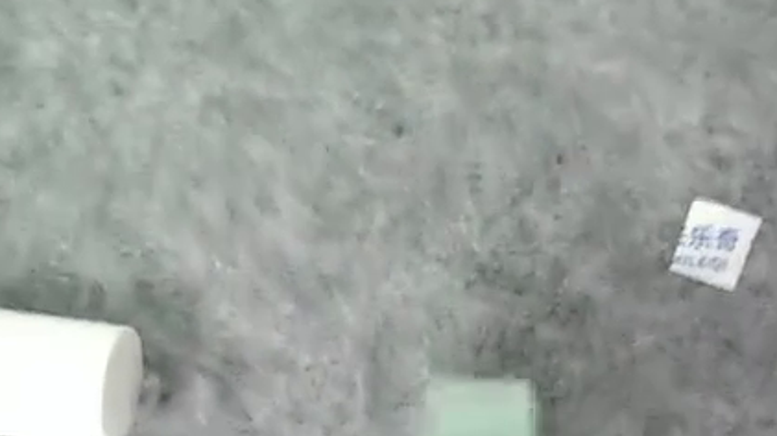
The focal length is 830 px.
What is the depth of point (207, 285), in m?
0.147
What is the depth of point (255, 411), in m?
0.153
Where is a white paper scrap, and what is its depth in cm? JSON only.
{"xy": [718, 233], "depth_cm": 14.7}
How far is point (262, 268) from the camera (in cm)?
14.6
